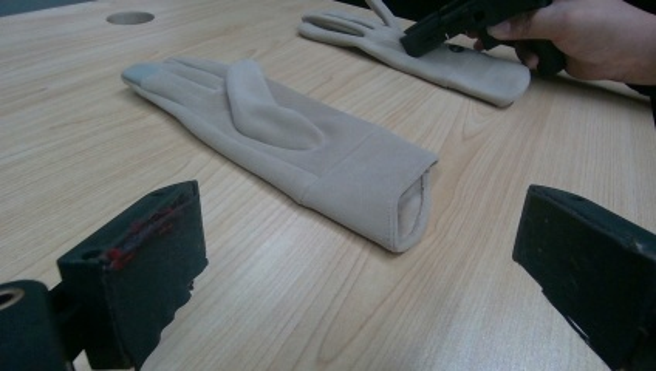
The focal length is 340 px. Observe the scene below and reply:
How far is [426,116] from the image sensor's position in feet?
0.867

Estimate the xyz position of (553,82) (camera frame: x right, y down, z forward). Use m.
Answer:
(0.226, -0.104, 0.334)

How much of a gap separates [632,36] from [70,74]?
18.34 inches

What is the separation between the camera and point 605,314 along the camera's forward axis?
6.6 cm

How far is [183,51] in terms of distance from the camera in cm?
32.3

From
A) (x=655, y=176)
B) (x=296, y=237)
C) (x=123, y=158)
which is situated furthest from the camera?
(x=655, y=176)

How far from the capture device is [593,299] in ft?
0.224

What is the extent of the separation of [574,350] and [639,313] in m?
0.097

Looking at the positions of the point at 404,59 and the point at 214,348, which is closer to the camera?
the point at 214,348

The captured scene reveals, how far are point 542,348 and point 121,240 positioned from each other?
155 mm

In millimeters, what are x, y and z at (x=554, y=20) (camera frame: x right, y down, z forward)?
(192, -140, 282)

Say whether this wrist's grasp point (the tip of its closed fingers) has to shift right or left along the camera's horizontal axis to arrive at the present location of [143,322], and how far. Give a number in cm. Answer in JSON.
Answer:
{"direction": "left", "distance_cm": 4.6}

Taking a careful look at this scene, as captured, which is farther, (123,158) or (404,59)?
(404,59)

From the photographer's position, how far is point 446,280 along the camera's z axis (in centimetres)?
15.5

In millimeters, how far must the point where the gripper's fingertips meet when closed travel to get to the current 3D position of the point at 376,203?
61

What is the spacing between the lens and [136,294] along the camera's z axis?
0.210 feet

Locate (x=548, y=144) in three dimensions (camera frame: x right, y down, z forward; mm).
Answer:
(164, -31, 248)

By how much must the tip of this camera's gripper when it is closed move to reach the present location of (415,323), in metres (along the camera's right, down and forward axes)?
(0.026, 0.050, 0.025)

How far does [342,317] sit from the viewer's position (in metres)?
0.138

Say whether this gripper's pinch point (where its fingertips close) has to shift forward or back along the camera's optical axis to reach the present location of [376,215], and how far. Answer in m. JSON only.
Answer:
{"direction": "forward", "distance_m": 0.055}

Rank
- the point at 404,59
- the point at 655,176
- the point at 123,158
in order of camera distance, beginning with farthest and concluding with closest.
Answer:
the point at 404,59 > the point at 655,176 > the point at 123,158

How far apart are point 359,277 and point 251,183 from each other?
0.274ft

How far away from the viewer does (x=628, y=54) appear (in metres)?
0.286

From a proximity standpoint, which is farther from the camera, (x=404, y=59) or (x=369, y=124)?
(x=404, y=59)

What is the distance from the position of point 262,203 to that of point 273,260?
38 mm

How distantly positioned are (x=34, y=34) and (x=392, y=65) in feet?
1.157

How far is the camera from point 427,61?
0.326 m
